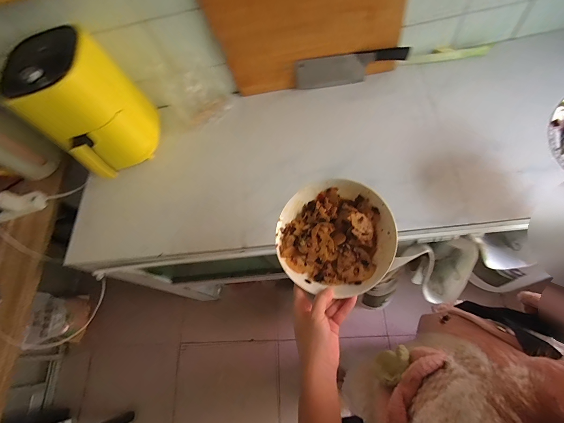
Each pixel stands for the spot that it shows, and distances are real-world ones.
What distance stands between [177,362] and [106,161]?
1097 mm

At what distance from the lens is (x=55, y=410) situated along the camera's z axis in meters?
1.358

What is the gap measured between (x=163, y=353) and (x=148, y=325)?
0.522ft

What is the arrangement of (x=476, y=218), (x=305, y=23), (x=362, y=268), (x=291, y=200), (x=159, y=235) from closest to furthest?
(x=362, y=268) < (x=291, y=200) < (x=476, y=218) < (x=305, y=23) < (x=159, y=235)

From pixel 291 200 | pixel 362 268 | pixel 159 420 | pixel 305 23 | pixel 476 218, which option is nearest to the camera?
pixel 362 268

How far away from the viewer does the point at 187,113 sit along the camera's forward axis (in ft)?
2.522

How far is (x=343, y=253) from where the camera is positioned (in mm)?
449

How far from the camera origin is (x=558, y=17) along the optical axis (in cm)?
67.6

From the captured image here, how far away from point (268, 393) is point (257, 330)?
29.7cm

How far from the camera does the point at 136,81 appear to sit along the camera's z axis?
2.465 ft

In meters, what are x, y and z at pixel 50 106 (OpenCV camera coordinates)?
(-0.493, -0.225, 0.614)

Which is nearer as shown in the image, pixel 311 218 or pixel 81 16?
pixel 311 218

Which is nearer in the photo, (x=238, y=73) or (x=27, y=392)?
(x=238, y=73)

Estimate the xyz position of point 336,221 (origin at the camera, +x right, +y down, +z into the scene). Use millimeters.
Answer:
(89, 17, 459)

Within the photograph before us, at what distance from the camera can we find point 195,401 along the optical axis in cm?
134.7

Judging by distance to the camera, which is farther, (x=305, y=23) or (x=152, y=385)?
(x=152, y=385)

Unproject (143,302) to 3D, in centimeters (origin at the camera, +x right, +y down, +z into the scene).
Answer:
(-70.2, 46.0, 145.2)

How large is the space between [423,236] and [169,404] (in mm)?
1390

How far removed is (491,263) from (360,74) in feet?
1.943

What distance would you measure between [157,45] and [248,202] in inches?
17.05

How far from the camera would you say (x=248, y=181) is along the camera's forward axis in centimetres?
71.9

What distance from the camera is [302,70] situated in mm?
772

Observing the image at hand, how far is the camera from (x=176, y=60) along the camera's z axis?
722 mm
